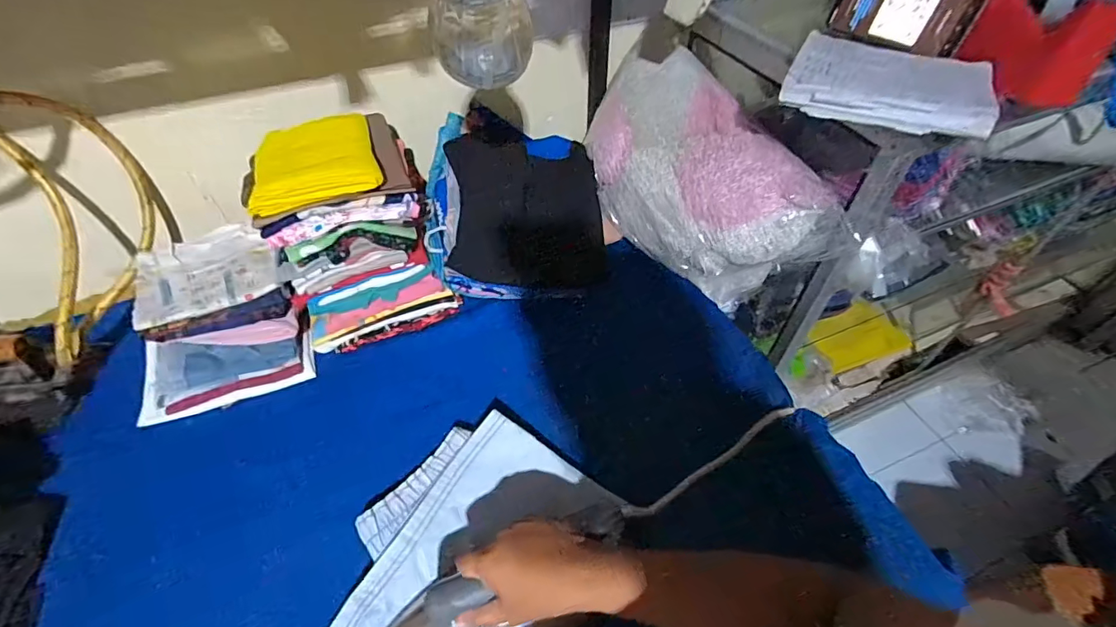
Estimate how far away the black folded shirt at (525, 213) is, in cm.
74.6
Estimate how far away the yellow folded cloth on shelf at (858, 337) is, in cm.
131.8
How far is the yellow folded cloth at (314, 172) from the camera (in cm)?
59.4
